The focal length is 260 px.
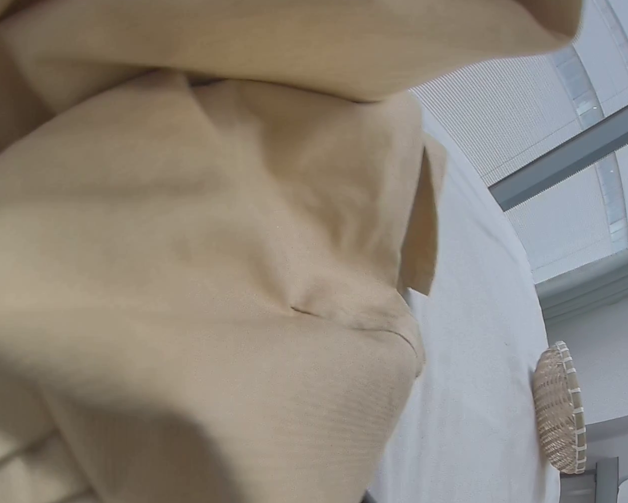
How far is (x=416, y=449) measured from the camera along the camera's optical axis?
0.457 feet

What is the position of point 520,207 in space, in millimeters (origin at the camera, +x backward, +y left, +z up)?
(-1202, -1101, 278)

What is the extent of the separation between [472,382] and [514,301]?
0.40 metres

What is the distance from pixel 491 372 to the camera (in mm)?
267

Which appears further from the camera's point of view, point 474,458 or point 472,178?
point 472,178

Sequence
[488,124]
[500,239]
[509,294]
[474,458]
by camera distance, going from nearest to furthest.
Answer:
1. [474,458]
2. [509,294]
3. [500,239]
4. [488,124]

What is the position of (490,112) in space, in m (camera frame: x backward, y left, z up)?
(-1.022, -0.807, 0.666)

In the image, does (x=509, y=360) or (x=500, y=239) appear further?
(x=500, y=239)

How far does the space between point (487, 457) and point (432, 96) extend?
1.28 meters

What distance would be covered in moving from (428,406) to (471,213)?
1.478 feet

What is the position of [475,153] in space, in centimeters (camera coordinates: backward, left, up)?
(-117.8, -80.3, 51.1)

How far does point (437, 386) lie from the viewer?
18.3 cm

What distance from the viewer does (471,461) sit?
17.5 cm

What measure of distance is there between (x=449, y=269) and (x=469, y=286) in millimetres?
60

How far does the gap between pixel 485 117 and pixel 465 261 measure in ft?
3.66

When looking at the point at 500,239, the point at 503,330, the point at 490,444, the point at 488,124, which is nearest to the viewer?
the point at 490,444

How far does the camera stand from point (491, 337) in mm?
307

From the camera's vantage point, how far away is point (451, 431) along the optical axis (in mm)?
173

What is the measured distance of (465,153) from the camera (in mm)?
1189

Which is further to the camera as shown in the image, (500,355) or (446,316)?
(500,355)

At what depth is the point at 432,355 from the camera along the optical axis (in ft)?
0.64

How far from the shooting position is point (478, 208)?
0.58 m

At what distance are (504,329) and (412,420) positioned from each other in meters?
0.33
